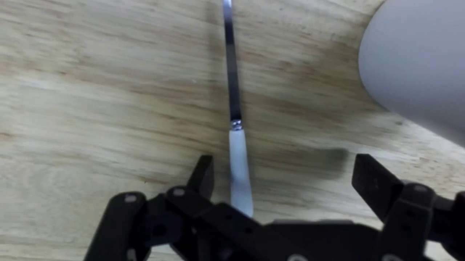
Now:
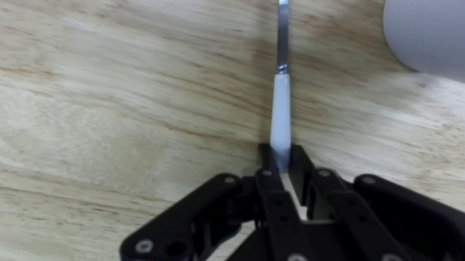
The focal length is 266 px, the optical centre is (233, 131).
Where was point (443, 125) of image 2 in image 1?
[420, 159]
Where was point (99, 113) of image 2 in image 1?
[66, 171]
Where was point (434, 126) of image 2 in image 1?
[412, 160]
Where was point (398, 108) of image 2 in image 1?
[377, 146]
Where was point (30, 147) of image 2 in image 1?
out of view
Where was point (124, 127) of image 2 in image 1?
[95, 183]
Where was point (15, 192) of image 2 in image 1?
out of view
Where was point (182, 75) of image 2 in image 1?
[155, 128]
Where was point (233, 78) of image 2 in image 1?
[210, 127]
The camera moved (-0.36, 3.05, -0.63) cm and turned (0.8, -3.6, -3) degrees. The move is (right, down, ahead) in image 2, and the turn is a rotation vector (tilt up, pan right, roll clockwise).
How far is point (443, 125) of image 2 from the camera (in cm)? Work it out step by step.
In image 1: (420, 159)
Lens distortion: small
With the camera's turn undone = (420, 159) rotated by (-0.8, 3.6, 3) degrees = (445, 175)
Parallax in y = 175 - 125 = 50 px
Pixels from centre = 175 - 131 = 44 px
Depth = (focal length * move down - pixels from centre * move ahead) / parallax = (266 * 3.05 - 44 * (-0.63)) / 50 = (811.3 - (-27.72)) / 50 = 839.02 / 50 = 16.8 cm
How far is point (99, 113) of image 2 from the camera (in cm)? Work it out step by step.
In image 1: (66, 171)
Lens distortion: small
With the camera's turn undone = (66, 171) rotated by (-0.8, 3.6, 3) degrees = (86, 165)
Parallax in y = 165 - 113 = 52 px
Pixels from centre = 165 - 131 = 34 px
Depth = (focal length * move down - pixels from centre * move ahead) / parallax = (266 * 3.05 - 34 * (-0.63)) / 52 = (811.3 - (-21.42)) / 52 = 832.72 / 52 = 16.0 cm
